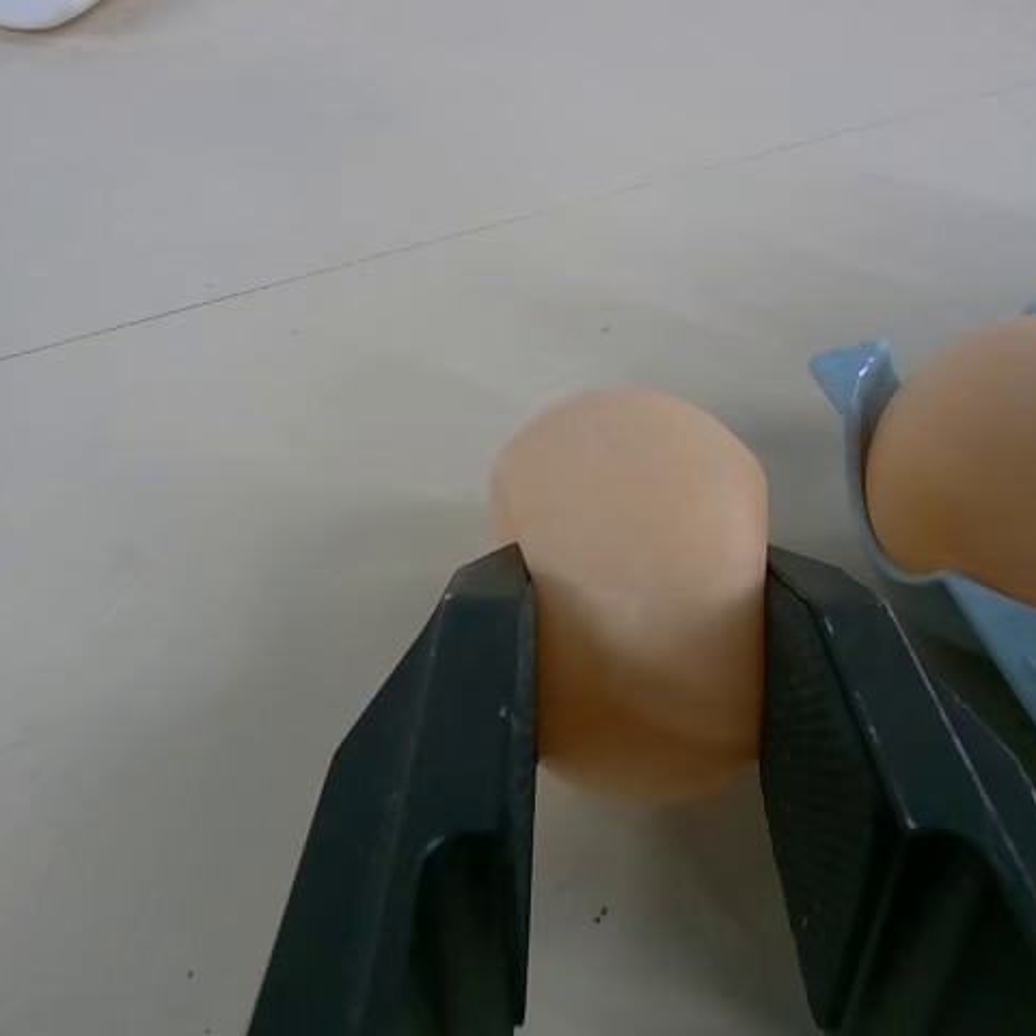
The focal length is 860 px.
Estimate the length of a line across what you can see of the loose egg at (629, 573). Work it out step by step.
Real size ≈ 4.6 cm
Edges: (629, 389), (629, 791)
Size in pixels = 791 − 389 = 402 px
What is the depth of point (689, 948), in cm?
8.7
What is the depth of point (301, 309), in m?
0.17
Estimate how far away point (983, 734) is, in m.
0.07
